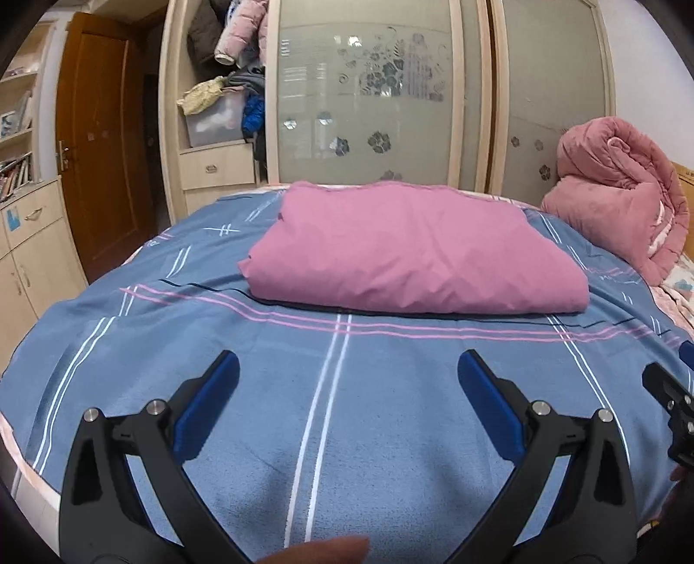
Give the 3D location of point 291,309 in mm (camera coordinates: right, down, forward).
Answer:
(-71, 42, 332)

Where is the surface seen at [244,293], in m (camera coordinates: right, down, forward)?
(-0.137, 0.022, 0.336)

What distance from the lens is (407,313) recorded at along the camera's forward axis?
334 millimetres

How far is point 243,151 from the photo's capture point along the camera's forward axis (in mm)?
1071

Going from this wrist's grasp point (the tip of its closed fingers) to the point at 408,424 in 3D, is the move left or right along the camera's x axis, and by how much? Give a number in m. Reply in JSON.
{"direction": "right", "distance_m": 0.049}

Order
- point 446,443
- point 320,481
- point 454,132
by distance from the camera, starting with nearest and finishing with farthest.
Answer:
point 320,481 < point 446,443 < point 454,132

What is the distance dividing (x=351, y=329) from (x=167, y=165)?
1.30 metres

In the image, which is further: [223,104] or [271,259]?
[223,104]

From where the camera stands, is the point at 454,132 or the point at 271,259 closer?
the point at 271,259

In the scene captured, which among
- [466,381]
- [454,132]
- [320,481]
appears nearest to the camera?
[466,381]

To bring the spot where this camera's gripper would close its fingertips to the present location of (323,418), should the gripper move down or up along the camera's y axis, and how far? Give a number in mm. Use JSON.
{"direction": "down", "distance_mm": 81}

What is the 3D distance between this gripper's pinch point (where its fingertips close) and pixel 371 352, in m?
0.15

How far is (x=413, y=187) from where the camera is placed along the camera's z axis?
50.1cm

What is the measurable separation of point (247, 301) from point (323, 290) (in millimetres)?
103

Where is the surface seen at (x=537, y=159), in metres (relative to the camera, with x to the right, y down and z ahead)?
(0.898, -0.557, 0.946)

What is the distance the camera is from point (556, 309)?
12.38 inches

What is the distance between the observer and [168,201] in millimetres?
1104

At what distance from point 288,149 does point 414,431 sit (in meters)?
1.11

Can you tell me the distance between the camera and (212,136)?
105.1 cm

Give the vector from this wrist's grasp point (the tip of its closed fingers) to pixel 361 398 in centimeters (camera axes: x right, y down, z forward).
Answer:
(1.1, 7.2, 8.6)

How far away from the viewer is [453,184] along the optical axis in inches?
41.40

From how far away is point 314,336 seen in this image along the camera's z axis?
291 mm

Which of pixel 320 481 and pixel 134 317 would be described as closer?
pixel 320 481

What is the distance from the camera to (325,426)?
189 mm

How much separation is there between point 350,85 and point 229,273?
94.3 cm

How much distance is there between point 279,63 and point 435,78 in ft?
2.12

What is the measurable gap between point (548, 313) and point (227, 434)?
444mm
